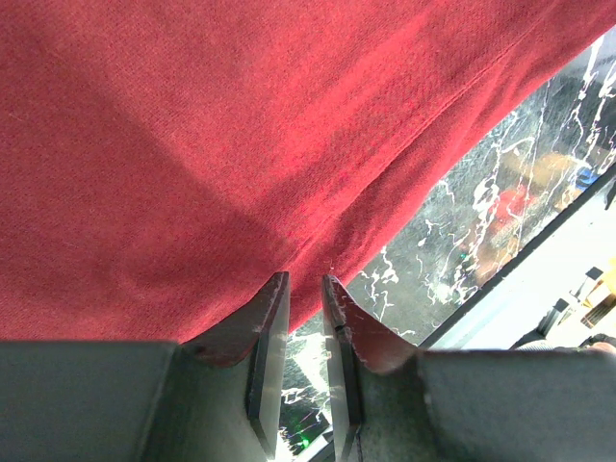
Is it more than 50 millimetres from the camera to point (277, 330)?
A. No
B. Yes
B
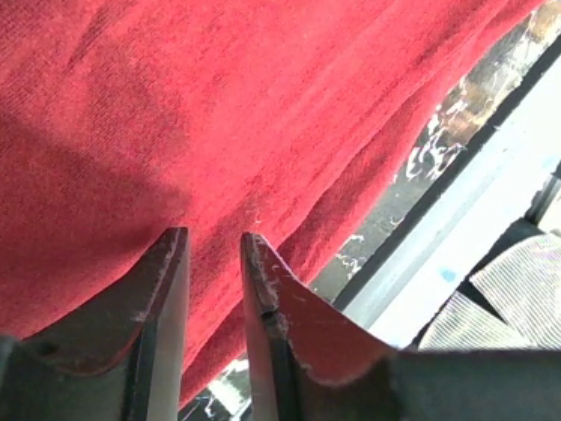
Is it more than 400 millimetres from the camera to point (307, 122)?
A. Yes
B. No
B
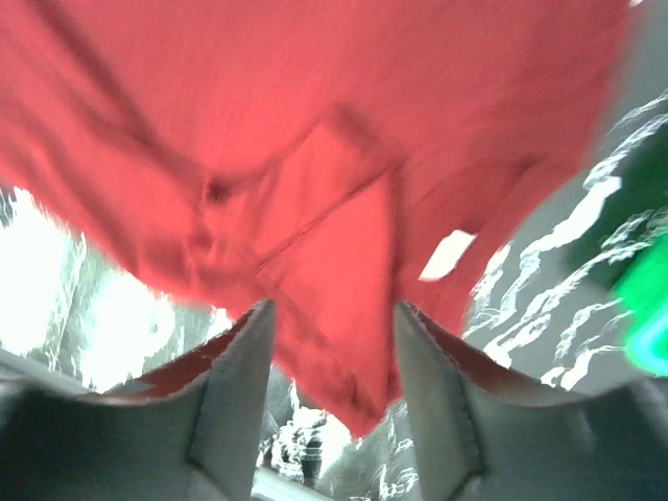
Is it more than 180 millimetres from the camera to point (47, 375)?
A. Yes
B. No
A
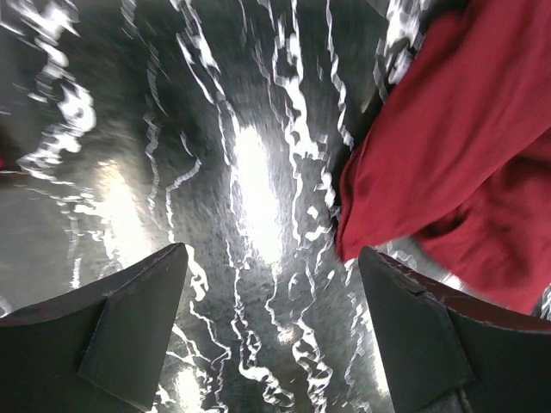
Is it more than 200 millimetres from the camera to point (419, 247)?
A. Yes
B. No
A
